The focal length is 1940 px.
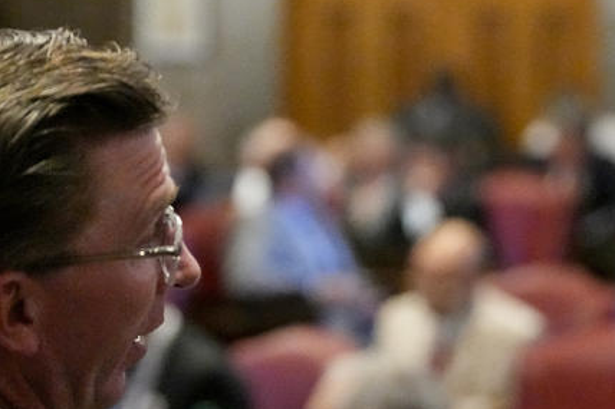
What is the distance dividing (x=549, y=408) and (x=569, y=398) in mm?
62

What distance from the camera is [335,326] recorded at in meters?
8.62

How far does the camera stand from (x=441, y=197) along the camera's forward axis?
10.8 metres

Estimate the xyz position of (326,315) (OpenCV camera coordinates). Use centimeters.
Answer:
(9, 49, 864)

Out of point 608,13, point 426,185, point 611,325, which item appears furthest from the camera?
point 608,13

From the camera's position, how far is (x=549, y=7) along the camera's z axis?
13.5 meters

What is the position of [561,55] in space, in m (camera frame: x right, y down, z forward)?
(1.77, -1.04, 13.51)

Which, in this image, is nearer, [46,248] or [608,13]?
[46,248]

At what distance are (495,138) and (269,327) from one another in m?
5.21

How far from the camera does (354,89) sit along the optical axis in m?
13.7

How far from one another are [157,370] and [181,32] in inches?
313

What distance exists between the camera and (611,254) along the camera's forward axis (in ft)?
33.9

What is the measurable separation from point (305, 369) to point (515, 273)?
2.98 m

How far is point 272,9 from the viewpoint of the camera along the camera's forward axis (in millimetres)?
13591

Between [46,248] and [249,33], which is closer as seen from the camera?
[46,248]

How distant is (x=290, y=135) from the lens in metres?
10.4

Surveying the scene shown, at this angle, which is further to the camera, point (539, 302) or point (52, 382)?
point (539, 302)

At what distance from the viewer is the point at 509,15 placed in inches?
536

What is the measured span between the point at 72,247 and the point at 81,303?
50 mm

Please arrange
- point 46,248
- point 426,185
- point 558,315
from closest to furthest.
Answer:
point 46,248 < point 558,315 < point 426,185

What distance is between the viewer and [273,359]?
19.4ft

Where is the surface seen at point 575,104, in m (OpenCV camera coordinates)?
(1.72, -0.64, 12.39)

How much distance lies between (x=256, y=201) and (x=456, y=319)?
3005mm
